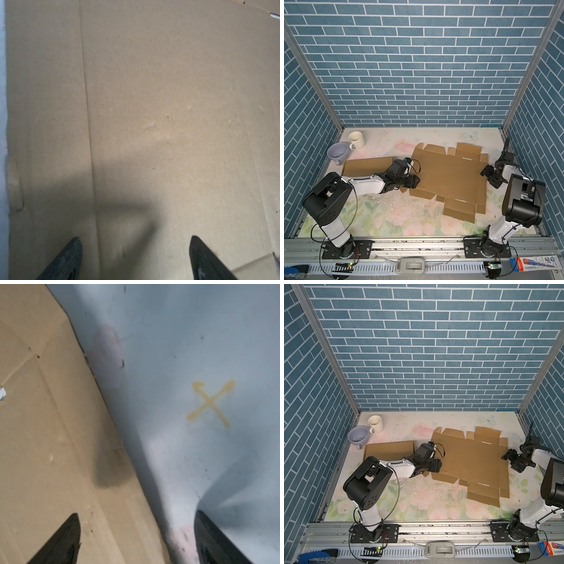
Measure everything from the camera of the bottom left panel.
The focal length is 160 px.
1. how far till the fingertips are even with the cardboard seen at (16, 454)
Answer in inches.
2.5 in
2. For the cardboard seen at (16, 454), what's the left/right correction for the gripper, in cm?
11.0 cm left
